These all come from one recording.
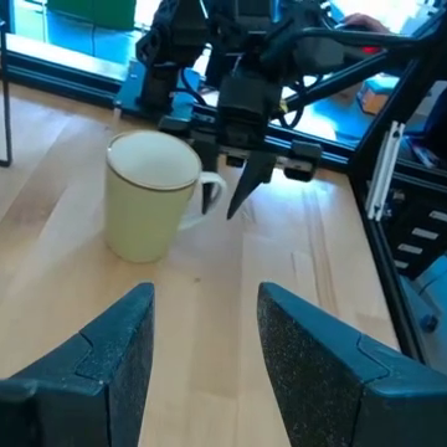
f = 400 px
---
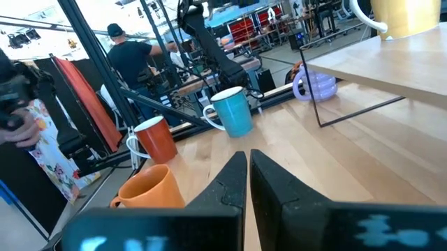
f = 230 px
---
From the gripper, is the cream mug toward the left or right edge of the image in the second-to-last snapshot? left
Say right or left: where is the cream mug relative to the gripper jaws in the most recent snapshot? right
